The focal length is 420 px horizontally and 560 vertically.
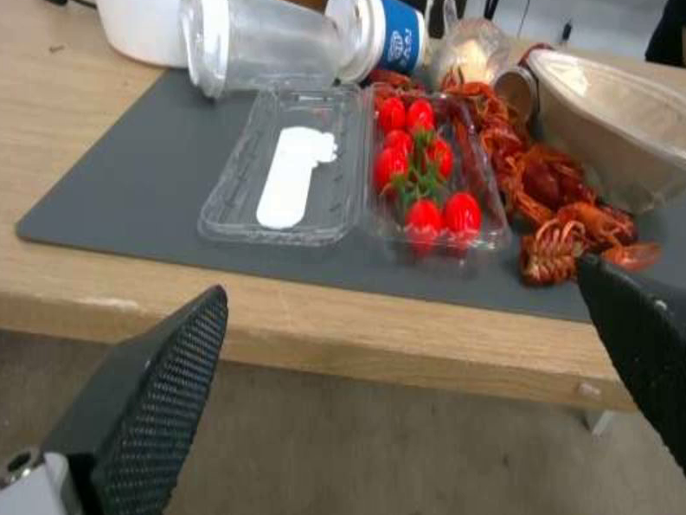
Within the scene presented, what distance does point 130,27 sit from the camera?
440mm

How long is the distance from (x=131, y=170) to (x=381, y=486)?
83.6 centimetres

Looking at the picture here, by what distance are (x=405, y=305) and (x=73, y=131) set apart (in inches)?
11.50

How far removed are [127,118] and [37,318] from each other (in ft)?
0.59

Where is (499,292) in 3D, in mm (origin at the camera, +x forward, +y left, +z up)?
(268, -103, -18)

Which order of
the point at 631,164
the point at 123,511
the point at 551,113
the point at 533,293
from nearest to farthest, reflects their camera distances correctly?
1. the point at 123,511
2. the point at 533,293
3. the point at 631,164
4. the point at 551,113

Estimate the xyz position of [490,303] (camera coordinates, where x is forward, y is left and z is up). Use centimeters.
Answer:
(26.1, -9.4, -2.2)

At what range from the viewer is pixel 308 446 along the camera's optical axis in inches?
40.55

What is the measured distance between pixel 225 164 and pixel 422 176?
0.16 m

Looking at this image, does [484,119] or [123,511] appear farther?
[484,119]

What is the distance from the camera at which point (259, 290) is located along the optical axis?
25.1cm

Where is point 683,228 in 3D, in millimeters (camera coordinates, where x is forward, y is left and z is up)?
(344, -294, 19)

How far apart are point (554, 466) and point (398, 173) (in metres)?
1.00

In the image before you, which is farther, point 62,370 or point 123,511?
point 62,370

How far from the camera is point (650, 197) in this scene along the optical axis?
33.0 centimetres

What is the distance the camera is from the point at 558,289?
275mm

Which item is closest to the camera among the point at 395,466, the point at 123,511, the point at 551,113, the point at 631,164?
the point at 123,511

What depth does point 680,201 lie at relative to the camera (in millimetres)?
375

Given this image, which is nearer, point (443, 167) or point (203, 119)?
point (443, 167)

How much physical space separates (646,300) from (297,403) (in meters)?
1.07

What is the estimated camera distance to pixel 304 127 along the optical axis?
39.0cm

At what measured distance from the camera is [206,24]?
369 mm

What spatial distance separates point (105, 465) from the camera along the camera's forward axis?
0.07m
